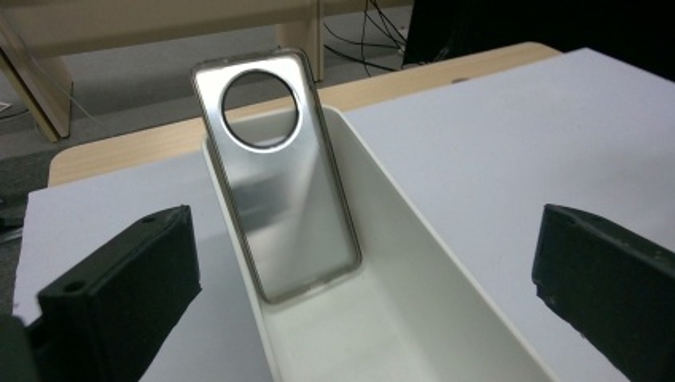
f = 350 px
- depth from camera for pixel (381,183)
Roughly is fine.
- 206 millimetres
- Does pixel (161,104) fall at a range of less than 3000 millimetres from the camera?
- Yes
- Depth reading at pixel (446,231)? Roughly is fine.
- 294 millimetres
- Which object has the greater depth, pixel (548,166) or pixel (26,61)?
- Pixel (26,61)
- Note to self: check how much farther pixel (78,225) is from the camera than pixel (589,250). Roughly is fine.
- 214 millimetres
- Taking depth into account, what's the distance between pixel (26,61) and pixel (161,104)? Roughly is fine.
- 507 millimetres
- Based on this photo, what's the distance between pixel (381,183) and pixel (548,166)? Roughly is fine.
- 251 millimetres
